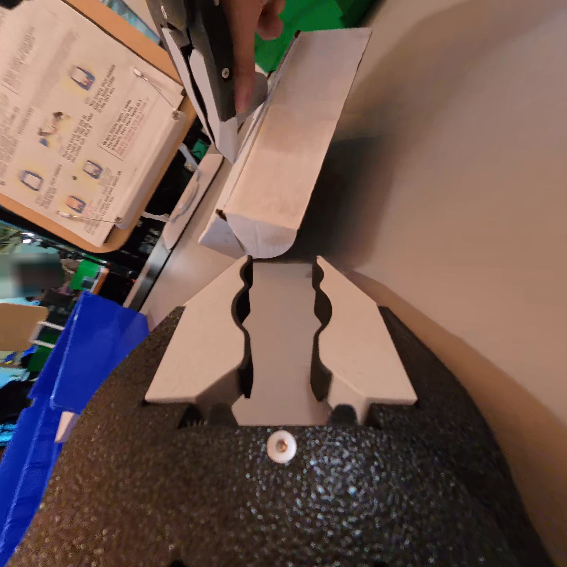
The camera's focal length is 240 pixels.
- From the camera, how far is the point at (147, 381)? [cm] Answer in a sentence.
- The distance from the camera to the point at (147, 381) is 6.7 centimetres.
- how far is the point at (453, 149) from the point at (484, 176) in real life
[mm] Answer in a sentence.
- The estimated distance from the point at (453, 149) to the point at (484, 176) is 30 millimetres.
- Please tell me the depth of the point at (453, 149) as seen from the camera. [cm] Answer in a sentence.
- The camera is separated from the point at (453, 149) by 14.0 centimetres.
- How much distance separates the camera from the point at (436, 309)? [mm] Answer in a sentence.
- The estimated depth of the point at (436, 309) from the camera is 116 millimetres.
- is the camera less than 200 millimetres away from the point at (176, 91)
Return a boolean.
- false
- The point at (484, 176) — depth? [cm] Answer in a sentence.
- The point at (484, 176) has a depth from the camera of 12.3 centimetres.
